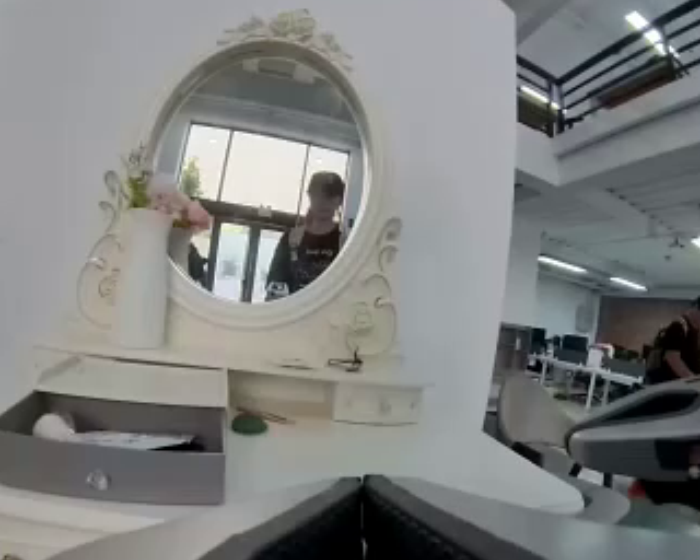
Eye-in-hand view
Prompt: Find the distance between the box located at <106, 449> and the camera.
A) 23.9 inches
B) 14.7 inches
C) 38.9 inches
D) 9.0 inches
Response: D) 9.0 inches

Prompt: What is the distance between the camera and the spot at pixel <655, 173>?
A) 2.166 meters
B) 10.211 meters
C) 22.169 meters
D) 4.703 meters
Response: A) 2.166 meters

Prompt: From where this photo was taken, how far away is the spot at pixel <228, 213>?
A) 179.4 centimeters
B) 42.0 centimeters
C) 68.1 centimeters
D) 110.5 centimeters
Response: C) 68.1 centimeters

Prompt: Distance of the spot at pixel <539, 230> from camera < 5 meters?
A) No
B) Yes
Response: B) Yes

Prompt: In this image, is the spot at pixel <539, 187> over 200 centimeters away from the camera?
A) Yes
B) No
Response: A) Yes

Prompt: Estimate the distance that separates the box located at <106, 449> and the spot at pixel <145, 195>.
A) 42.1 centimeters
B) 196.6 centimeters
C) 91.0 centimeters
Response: A) 42.1 centimeters

